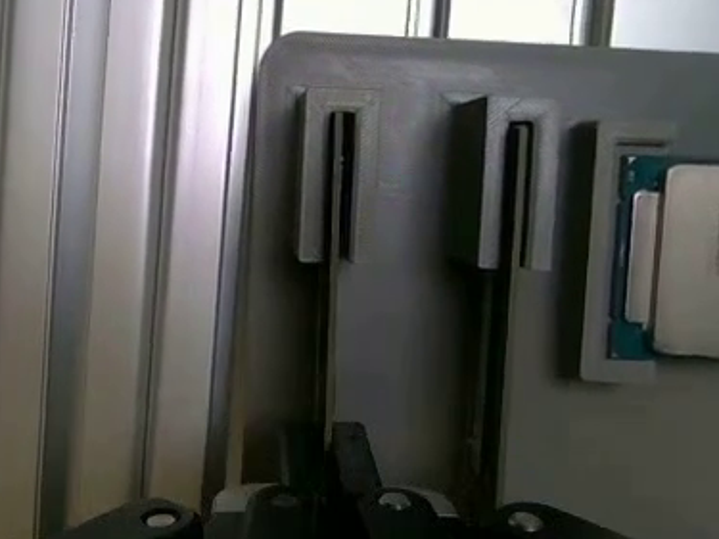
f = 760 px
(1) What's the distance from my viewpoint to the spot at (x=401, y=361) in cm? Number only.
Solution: 17.9
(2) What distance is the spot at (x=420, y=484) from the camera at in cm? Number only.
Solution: 18.2
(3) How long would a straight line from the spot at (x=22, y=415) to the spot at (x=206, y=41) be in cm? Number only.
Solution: 9.9
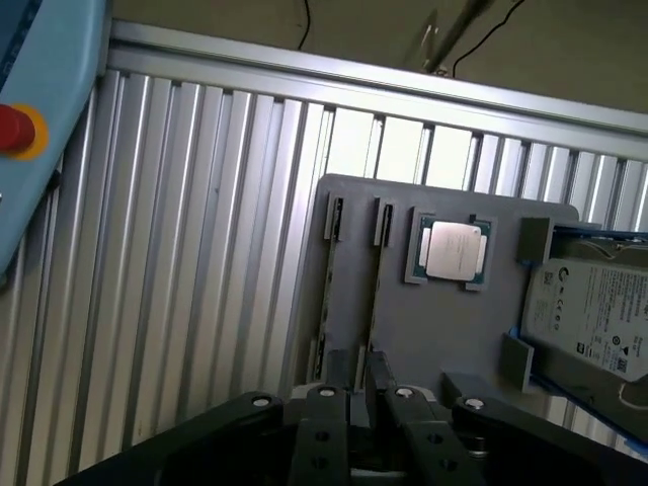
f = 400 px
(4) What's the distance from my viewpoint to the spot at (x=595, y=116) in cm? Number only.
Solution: 31.3
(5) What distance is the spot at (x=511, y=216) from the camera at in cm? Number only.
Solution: 31.0
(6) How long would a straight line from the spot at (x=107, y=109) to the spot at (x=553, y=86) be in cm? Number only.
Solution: 123.7
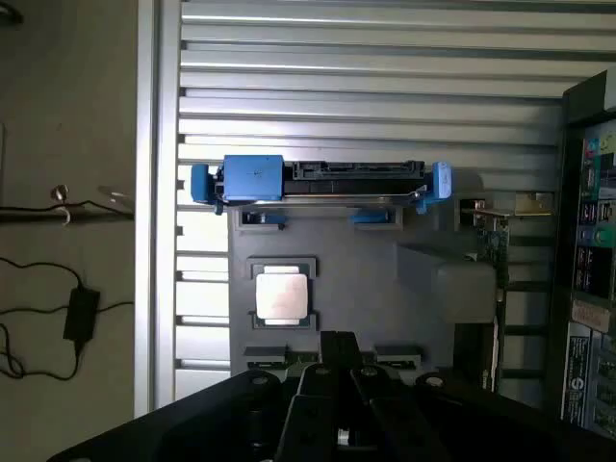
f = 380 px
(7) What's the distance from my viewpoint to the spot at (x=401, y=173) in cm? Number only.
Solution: 17.2
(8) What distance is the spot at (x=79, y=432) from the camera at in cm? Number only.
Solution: 122.1
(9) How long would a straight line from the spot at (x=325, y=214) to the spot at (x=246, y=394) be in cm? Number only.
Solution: 23.3
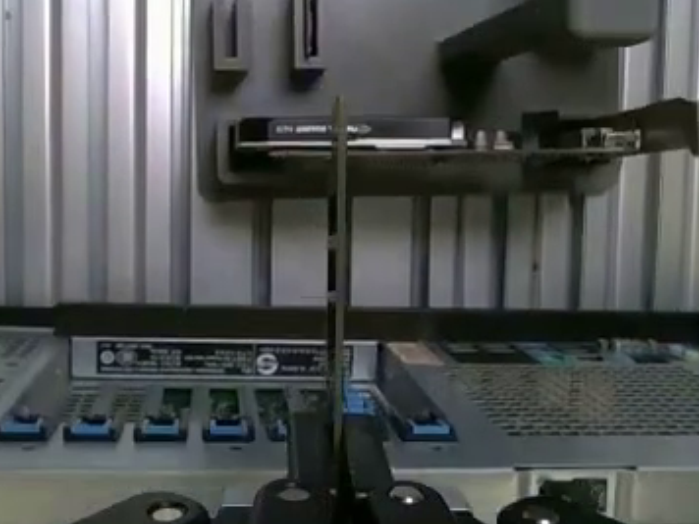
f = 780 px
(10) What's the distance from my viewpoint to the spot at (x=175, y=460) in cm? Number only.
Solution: 21.5
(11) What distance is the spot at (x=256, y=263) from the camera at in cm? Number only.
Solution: 37.4
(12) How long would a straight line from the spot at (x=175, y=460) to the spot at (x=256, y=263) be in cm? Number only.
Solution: 16.8
